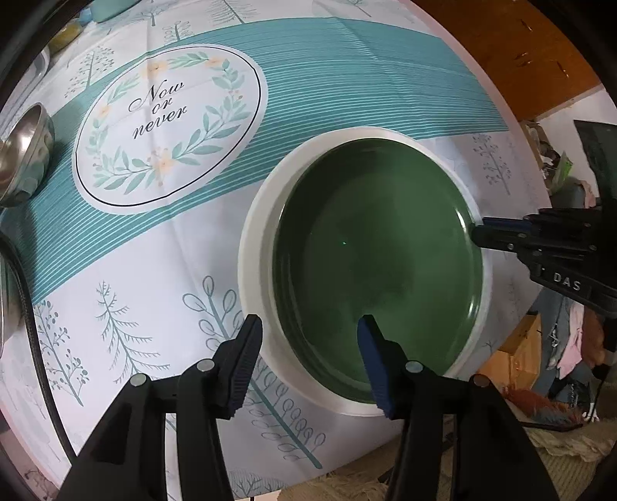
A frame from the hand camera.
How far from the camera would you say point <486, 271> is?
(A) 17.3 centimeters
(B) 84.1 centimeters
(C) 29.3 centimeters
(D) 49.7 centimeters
A
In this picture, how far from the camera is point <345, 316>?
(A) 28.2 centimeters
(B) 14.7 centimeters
B
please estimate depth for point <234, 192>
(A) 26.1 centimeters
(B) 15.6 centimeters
B
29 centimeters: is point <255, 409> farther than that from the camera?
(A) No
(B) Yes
A
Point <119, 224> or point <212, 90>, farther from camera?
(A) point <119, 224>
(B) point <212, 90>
B
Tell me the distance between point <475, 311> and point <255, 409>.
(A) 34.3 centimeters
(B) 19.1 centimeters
B
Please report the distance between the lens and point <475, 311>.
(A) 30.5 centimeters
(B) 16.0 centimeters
B
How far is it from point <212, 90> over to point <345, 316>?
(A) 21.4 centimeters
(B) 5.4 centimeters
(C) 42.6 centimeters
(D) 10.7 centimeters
A
